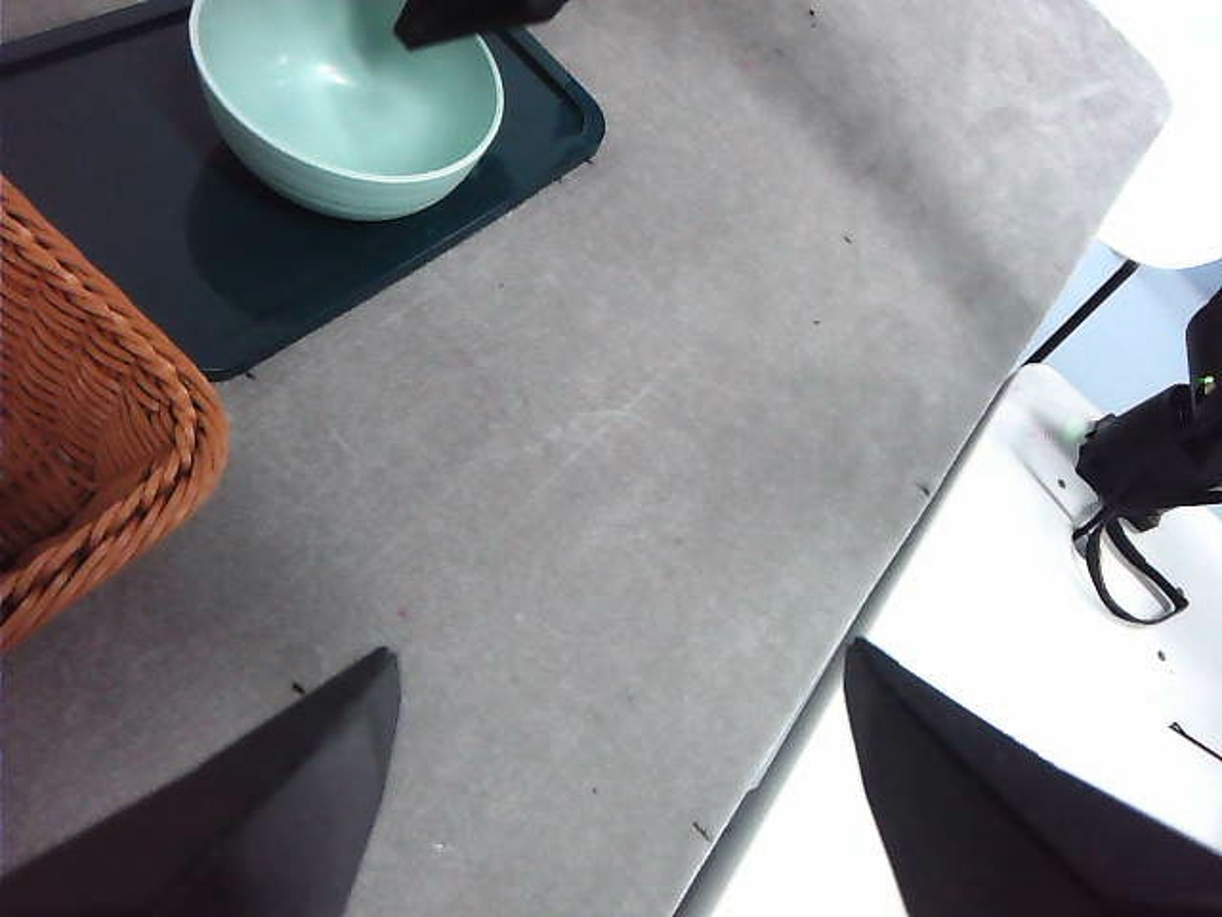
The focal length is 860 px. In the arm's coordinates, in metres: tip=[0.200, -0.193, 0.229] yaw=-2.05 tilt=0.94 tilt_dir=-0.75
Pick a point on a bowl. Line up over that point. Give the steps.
Bowl: pixel (346, 106)
Going straight down, the gripper lands at: (420, 845)
Gap right in the image ≈ -0.073 m
Gap up in the image ≈ 0.308 m
Image right, in the arm's axes = (cos(yaw), sin(yaw)) = (cos(-2.05), sin(-2.05)) = (-0.461, -0.887)
Image up, in the arm's axes = (-sin(yaw), cos(yaw)) = (0.887, -0.461)
Move = gap right × image right + gap up × image up = -0.073 × (-0.461, -0.887) + 0.308 × (0.887, -0.461) = (0.307, -0.077) m
Goal = tip + move = (0.200, -0.193) + (0.307, -0.077) = (0.507, -0.270) m
Distance to move = √(0.307² + (-0.077)²) = 0.317 m
Already lined up (within 0.02 m)? 0.317 ≥ 0.02, so no
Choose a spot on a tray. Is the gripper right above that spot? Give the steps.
Tray: pixel (287, 268)
Going straight down, the gripper lands at: (420, 845)
Gap right in the image ≈ -0.082 m
Gap up in the image ≈ 0.213 m
Image right, in the arm's axes = (cos(yaw), sin(yaw)) = (cos(-2.05), sin(-2.05)) = (-0.461, -0.887)
Image up, in the arm's axes = (-sin(yaw), cos(yaw)) = (0.887, -0.461)
Move = gap right × image right + gap up × image up = -0.082 × (-0.461, -0.887) + 0.213 × (0.887, -0.461) = (0.227, -0.025) m
Goal = tip + move = (0.200, -0.193) + (0.227, -0.025) = (0.427, -0.218) m
Distance to move = √(0.227² + (-0.025)²) = 0.228 m
Lined up (within 0.02 m)? 0.228 ≥ 0.02, so no
